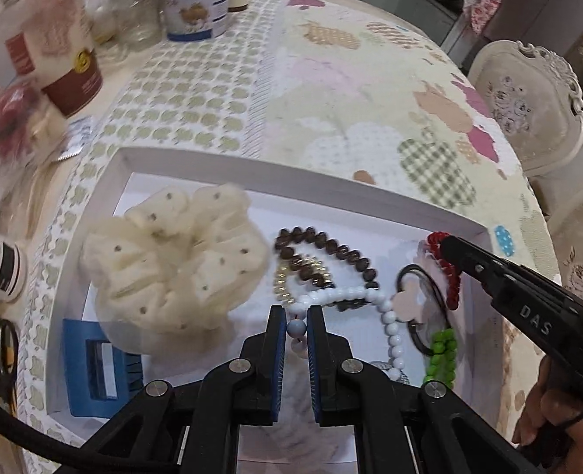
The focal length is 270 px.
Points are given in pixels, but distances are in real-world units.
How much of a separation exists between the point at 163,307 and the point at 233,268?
0.047m

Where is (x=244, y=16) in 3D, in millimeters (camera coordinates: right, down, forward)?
(-86, -399, 361)

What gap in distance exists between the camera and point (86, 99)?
0.226 m

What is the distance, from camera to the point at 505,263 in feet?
0.459

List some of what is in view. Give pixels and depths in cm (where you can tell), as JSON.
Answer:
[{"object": "cream scrunchie", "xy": [175, 257], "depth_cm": 14.9}, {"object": "brown bead bracelet", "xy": [324, 253]}, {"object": "white flower", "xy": [411, 301], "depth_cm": 19.1}, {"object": "white bead bracelet", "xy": [389, 323]}, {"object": "white shallow box", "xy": [297, 168], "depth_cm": 19.0}, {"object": "blue clip", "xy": [96, 367], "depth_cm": 12.4}]

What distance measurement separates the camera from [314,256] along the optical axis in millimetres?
197

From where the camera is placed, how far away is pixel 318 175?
0.194 metres

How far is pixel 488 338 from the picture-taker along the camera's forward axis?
0.180 meters

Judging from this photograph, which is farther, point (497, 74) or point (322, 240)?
point (497, 74)

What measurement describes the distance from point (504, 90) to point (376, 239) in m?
0.836

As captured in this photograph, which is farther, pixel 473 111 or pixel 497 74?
pixel 497 74

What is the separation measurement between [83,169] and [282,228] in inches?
7.86

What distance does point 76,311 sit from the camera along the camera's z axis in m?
0.140

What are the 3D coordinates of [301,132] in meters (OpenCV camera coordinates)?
(0.010, -0.104, 0.253)

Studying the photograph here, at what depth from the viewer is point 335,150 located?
251mm

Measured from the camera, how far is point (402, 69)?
1.216ft

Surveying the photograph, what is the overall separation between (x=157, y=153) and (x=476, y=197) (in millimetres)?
344

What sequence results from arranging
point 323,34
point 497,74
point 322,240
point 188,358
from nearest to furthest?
point 188,358, point 322,240, point 323,34, point 497,74
